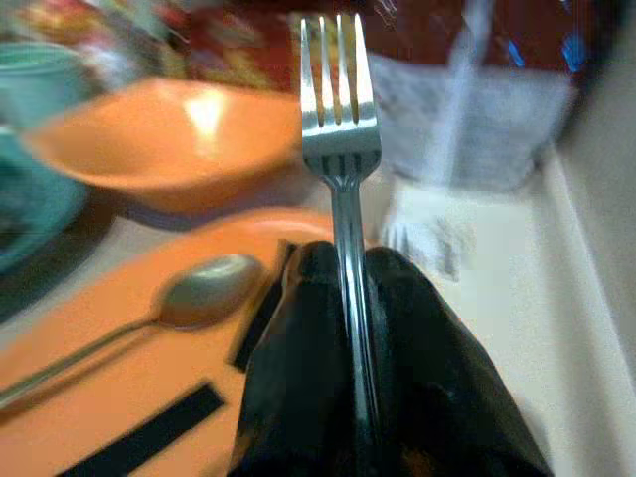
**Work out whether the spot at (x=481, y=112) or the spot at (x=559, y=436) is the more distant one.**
The spot at (x=481, y=112)

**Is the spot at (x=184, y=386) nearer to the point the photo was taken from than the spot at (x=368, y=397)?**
No

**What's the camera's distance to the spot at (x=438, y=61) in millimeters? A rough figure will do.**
276 mm

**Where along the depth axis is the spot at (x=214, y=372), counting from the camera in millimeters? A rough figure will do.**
184 mm

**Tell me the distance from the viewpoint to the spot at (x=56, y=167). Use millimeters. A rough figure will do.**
243 mm

